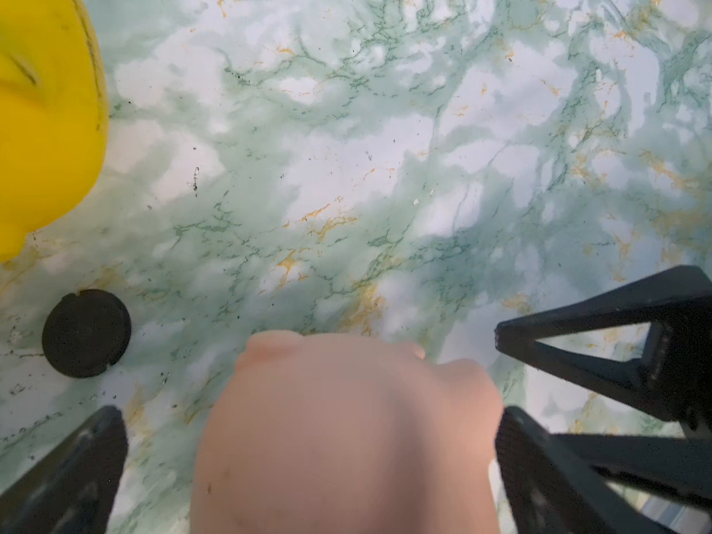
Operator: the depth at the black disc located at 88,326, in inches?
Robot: 6.7 in
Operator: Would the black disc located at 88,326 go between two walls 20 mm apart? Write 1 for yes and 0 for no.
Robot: 0
